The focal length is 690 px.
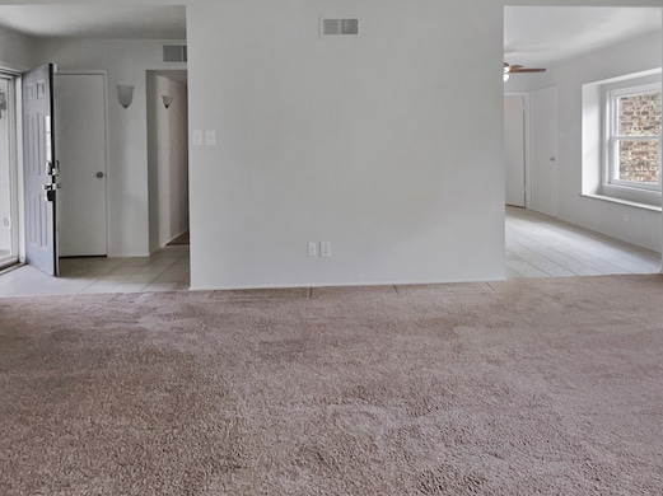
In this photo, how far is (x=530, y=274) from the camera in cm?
630

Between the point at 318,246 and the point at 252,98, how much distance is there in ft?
4.38

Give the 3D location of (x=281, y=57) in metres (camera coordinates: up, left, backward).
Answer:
(1.56, 0.41, -5.66)

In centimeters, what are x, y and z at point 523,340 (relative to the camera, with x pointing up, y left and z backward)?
(-56, -116, -414)

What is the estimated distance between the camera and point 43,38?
7387 millimetres

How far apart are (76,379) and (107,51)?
4998 millimetres

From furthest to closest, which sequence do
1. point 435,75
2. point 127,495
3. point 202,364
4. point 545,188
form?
point 545,188, point 435,75, point 202,364, point 127,495

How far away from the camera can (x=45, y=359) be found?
3956 millimetres

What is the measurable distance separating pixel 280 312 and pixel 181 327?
735 mm

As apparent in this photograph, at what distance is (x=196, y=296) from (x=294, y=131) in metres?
1.57

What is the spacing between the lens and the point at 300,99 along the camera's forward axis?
5709 mm

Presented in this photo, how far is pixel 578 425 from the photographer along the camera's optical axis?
112 inches

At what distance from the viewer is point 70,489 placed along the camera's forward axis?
2.37 meters

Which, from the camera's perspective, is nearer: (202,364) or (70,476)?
(70,476)

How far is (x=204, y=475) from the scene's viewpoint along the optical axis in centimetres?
246

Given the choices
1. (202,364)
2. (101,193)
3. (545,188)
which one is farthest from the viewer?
(545,188)

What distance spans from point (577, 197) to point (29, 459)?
28.5ft

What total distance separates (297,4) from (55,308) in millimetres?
3054

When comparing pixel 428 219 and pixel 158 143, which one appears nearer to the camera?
pixel 428 219

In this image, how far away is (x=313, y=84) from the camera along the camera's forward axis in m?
5.70

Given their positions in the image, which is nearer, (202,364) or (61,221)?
(202,364)

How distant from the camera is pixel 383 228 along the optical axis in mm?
5868

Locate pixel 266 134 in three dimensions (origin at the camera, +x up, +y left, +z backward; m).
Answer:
(0.94, 0.54, -5.72)
